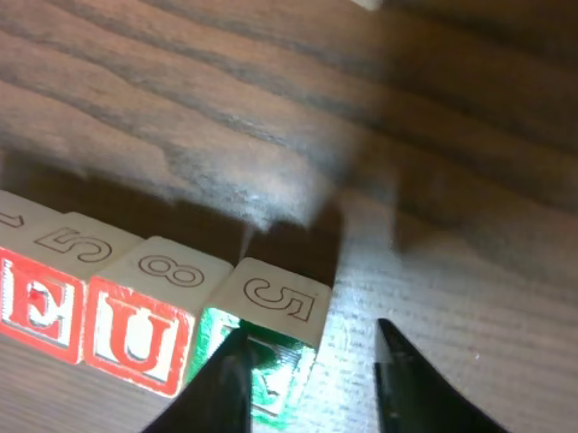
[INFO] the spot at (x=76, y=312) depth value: 10.7 centimetres
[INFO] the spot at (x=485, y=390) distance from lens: 12.0 centimetres
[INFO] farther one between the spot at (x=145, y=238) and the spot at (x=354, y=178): the spot at (x=145, y=238)
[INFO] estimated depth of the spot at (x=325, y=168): 11.0 centimetres
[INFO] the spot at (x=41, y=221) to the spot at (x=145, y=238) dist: 3.1 centimetres
